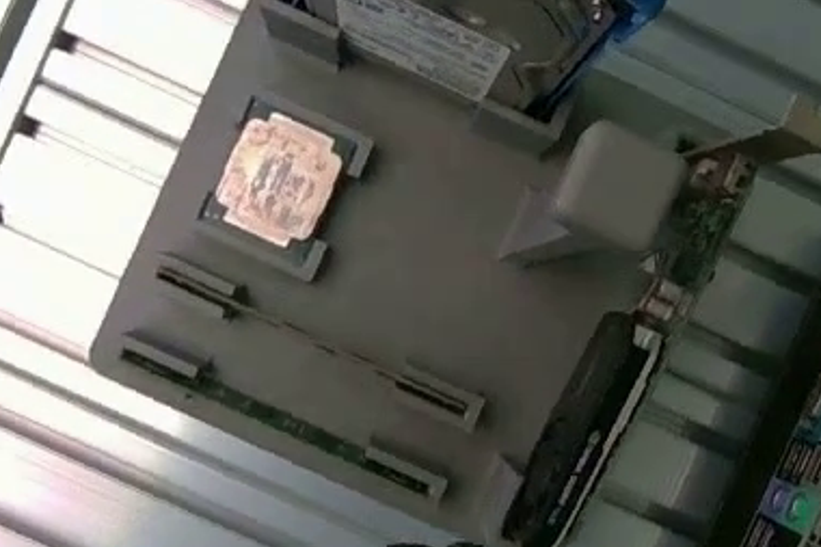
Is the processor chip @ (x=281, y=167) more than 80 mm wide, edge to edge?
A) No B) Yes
A

